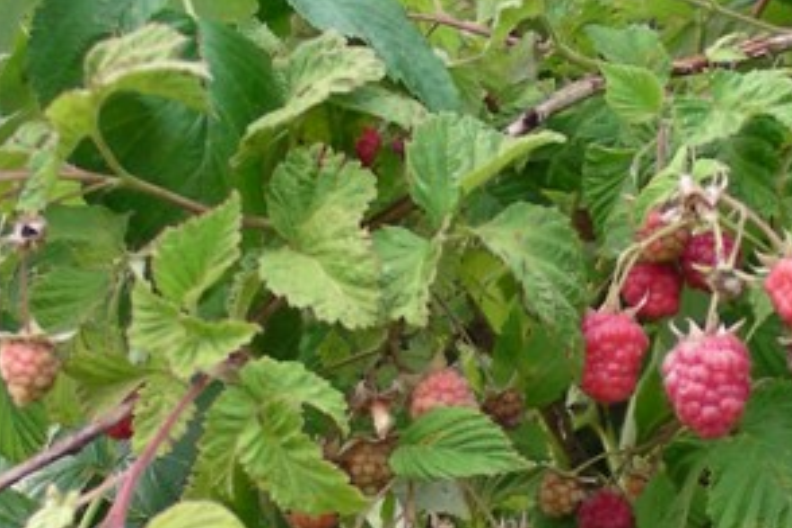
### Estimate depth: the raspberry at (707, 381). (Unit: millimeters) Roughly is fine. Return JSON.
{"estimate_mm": 501}

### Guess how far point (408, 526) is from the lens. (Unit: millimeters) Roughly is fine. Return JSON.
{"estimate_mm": 509}

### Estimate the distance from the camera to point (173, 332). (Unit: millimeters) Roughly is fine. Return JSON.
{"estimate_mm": 480}

